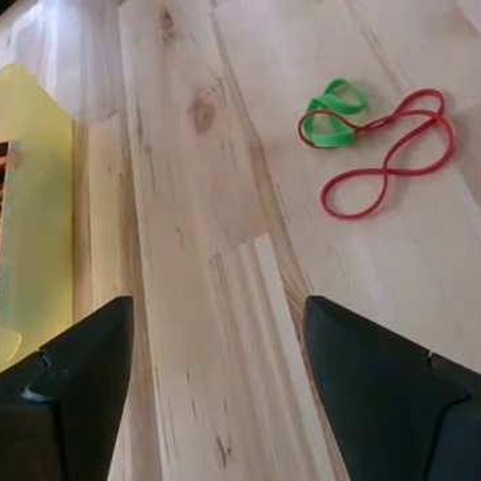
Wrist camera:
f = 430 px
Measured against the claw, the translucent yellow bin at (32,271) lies left.
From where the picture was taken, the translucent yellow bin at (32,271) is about 10.8 inches away.
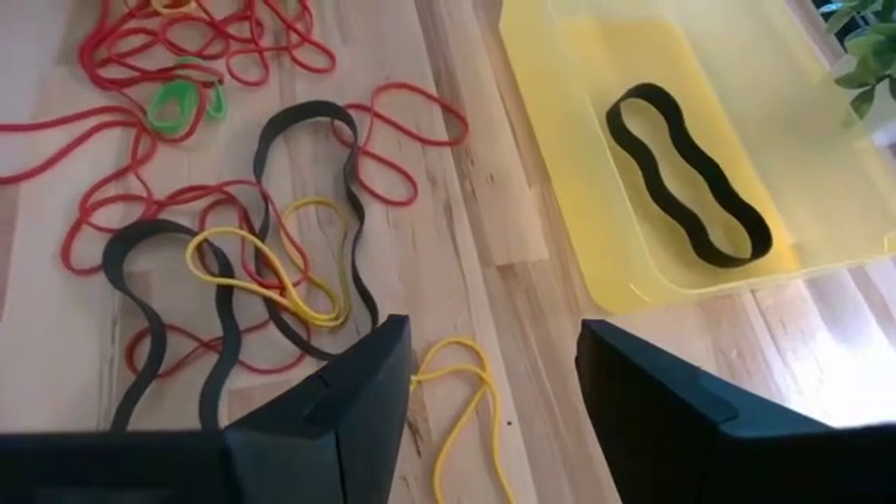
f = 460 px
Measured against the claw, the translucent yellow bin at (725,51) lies right.
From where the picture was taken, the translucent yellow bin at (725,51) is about 13.9 inches away.
